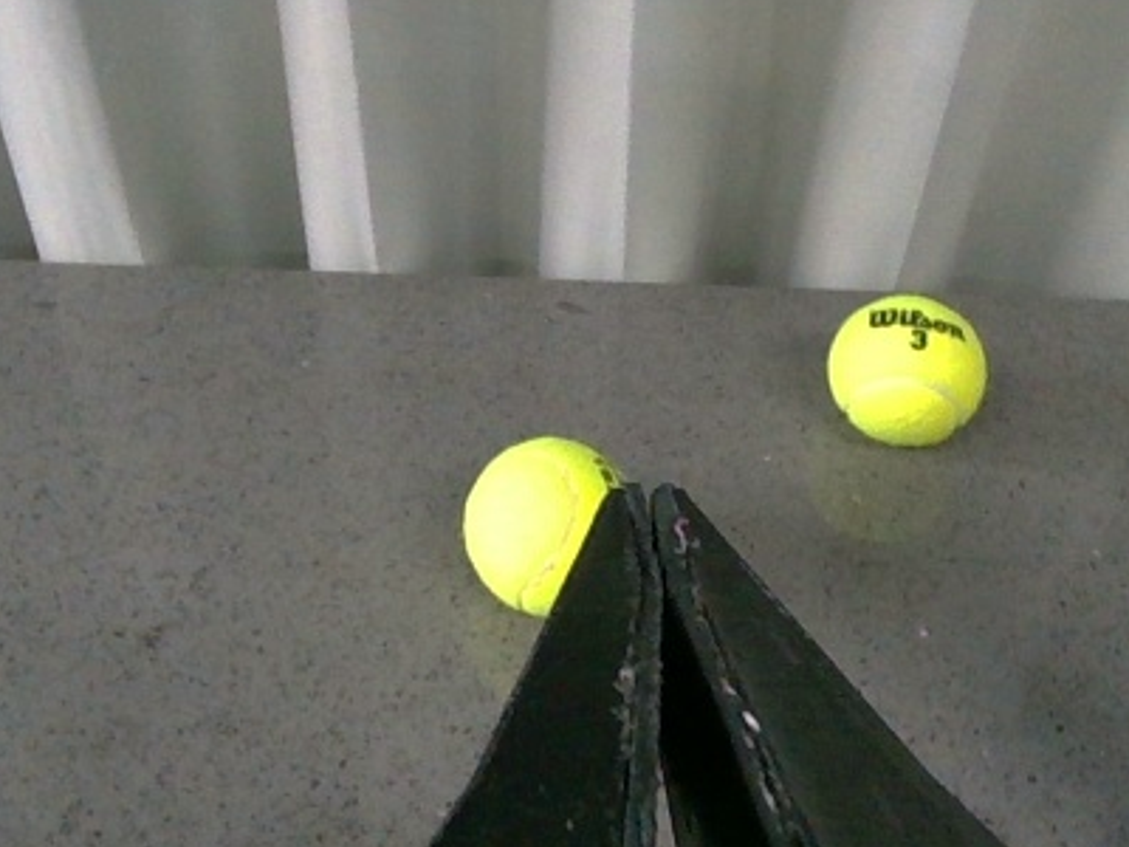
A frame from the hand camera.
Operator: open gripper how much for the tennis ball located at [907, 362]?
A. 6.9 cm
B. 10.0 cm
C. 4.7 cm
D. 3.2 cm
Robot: A.
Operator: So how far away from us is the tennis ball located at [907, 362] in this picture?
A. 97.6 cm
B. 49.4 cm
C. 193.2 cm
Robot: B.
